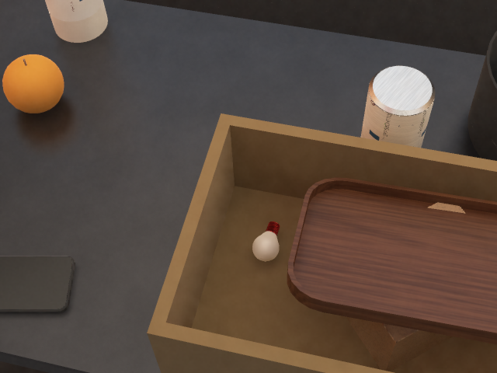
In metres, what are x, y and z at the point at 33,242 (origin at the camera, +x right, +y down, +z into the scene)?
(-0.249, 0.065, 0.867)

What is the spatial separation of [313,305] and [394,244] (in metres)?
0.118

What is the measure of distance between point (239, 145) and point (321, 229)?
0.485ft

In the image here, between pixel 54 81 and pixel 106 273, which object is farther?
pixel 54 81

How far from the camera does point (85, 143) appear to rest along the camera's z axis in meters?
0.945

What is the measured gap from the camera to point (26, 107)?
3.076 feet

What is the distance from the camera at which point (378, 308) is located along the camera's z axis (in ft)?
2.136

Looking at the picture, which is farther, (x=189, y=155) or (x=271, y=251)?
(x=189, y=155)

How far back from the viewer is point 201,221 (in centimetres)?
74.9

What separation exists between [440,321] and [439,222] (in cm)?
14.2

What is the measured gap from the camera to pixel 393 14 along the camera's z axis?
4.288ft

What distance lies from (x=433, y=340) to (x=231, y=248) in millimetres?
244

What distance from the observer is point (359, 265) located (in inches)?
27.84

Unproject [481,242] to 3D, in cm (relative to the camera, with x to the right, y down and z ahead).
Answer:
(23.0, 5.5, 73.7)

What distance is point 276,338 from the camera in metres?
0.790

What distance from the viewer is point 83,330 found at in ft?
2.639

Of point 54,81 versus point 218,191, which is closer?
point 218,191

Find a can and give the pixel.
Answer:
(398,106)
